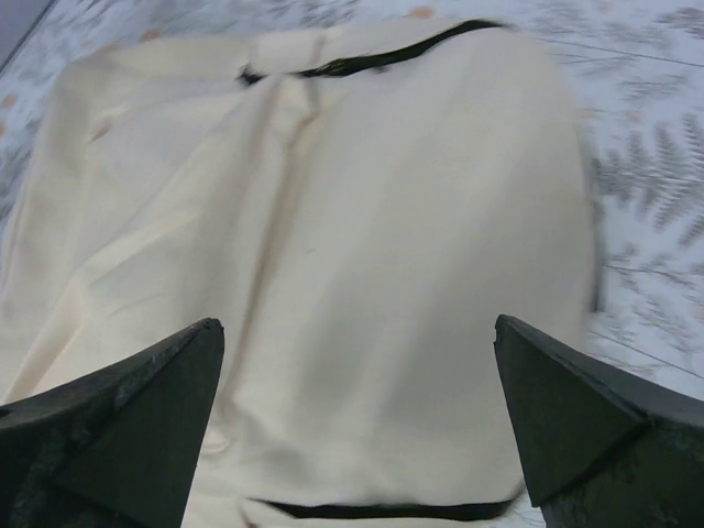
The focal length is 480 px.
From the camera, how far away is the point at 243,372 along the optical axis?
0.238 metres

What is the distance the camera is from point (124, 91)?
37.0 centimetres

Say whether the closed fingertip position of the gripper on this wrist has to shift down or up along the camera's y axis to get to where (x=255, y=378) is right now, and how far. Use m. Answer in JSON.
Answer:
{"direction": "down", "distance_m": 0.037}

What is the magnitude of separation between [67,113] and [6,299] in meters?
0.145

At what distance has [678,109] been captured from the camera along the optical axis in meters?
0.330

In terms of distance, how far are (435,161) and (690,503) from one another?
19.4cm

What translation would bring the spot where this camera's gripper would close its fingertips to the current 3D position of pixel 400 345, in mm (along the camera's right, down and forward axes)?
(21, 18, 73)

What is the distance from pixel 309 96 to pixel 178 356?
0.238 m

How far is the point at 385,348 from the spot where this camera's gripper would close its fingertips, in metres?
0.078

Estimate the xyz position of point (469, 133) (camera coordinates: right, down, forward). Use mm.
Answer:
(58, -64, 234)

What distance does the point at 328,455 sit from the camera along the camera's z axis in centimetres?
23.2

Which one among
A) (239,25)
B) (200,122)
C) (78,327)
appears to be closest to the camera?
(78,327)

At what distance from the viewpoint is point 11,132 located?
0.492 meters

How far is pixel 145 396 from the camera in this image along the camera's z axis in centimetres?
9.8

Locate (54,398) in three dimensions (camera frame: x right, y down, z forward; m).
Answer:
(-0.054, 0.024, 0.086)

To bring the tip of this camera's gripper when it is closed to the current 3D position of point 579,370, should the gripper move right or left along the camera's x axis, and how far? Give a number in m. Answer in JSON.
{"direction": "right", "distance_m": 0.045}

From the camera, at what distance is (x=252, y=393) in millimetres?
235

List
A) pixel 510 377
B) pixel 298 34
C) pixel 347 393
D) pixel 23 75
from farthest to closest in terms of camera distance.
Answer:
pixel 23 75, pixel 298 34, pixel 347 393, pixel 510 377

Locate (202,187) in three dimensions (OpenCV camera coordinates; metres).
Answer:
(-0.085, -0.044, 0.274)

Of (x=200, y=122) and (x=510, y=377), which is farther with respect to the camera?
(x=200, y=122)

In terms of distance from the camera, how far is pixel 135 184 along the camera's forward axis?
320 mm

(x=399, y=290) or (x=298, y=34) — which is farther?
(x=298, y=34)

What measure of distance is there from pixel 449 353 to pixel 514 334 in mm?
91

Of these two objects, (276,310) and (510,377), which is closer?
(510,377)

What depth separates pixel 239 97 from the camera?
0.329m

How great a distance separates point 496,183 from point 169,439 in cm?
17.7

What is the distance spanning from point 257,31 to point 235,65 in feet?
0.355
